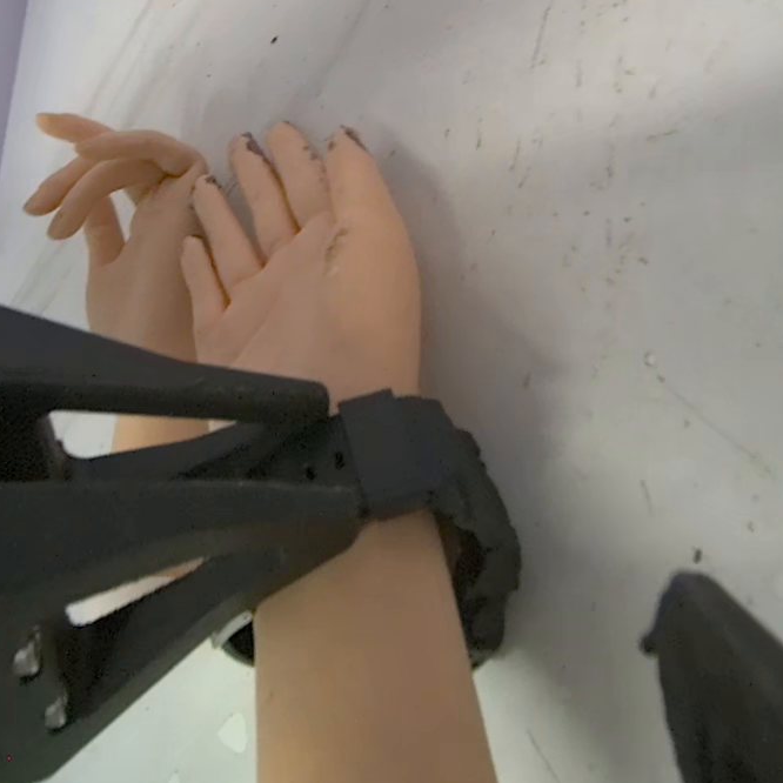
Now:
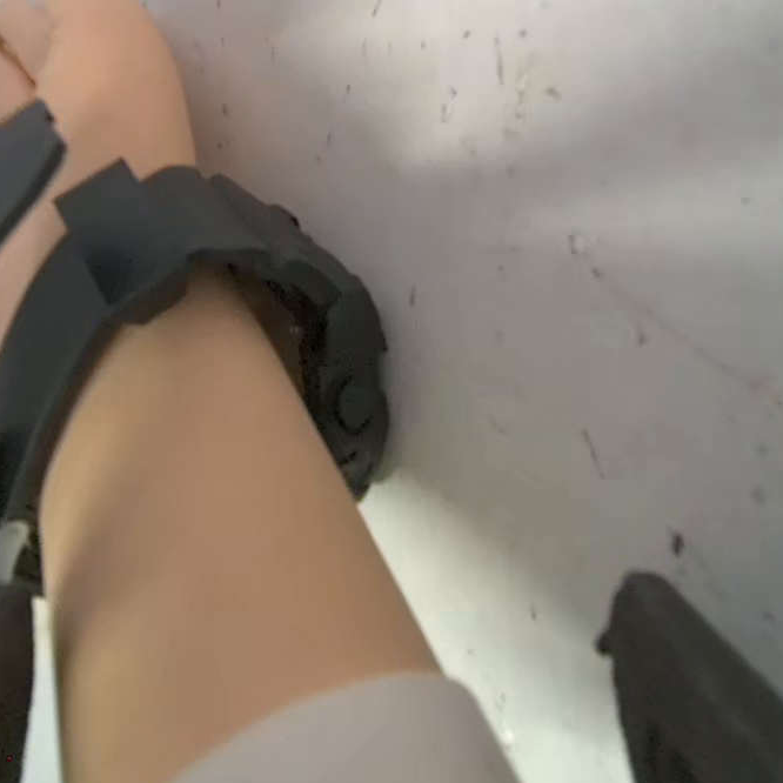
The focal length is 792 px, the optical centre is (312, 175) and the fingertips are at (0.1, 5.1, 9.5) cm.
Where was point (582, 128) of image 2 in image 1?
[660, 286]
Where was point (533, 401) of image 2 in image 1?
[609, 460]
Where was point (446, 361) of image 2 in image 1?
[548, 428]
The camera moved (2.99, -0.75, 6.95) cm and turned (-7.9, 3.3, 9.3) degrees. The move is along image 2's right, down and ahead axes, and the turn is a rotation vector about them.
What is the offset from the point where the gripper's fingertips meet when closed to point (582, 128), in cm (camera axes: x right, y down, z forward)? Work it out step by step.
Same point in image 1: (660, 286)
Lens distortion: small
Corrected for the turn = (660, 286) rotated by (7.9, -3.3, -9.3) degrees = (610, 123)
Disparity in x = 610 - 582 = 28 px
Pixels from centre = 610 - 312 = 298 px
Depth = (focal length × move right - pixels from centre × move ahead) / disparity = (792 × 2.99 - 298 × 6.95) / 28 = (2368.08 - 2071.1) / 28 = 296.98 / 28 = 10.6 cm
Right of the camera = (x - centre x) × depth / focal length = (582 - 312) × 10.6 / 792 = 3.6 cm
Down from the camera = (y - centre y) × depth / focal length = (128 - 175) × 10.6 / 792 = -0.6 cm
From the fingertips = (right, down, depth) - fingertips = (3.6, -0.6, 10.6) - (0.1, 5.1, 9.5) = (3.5, -5.7, 1.1) cm
Would closing now pinch that exact spot? no
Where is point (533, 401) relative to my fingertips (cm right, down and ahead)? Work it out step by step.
Same point in image 1: (609, 460)
Lens distortion: small, but non-square pixels can throw off triangulation
Estimated depth ≈ 11.6 cm
Right of the camera ≈ 3.2 cm
Down from the camera ≈ 3.1 cm
From the fingertips = (right, down, depth) - fingertips = (3.2, 3.1, 11.6) - (0.1, 5.1, 9.5) = (3.1, -2.0, 2.1) cm
Would closing now pinch that exact spot? no
